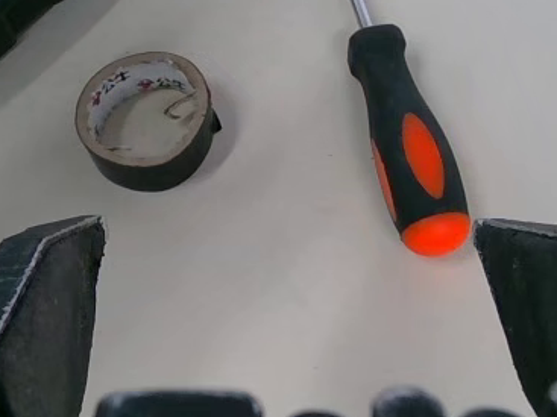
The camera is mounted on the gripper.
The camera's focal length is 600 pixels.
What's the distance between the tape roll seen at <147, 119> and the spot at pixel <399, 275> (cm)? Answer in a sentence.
The tape roll seen at <147, 119> and the spot at pixel <399, 275> are 11.1 centimeters apart.

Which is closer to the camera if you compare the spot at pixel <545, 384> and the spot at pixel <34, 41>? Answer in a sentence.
In this photo, of the spot at pixel <545, 384> and the spot at pixel <34, 41>, the one closer to the camera is the spot at pixel <545, 384>.

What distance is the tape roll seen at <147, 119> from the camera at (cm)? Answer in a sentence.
In this image, the depth of the tape roll seen at <147, 119> is roughly 23.3 centimeters.

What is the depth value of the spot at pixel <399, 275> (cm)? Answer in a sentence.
The spot at pixel <399, 275> is at a depth of 20.7 centimeters.

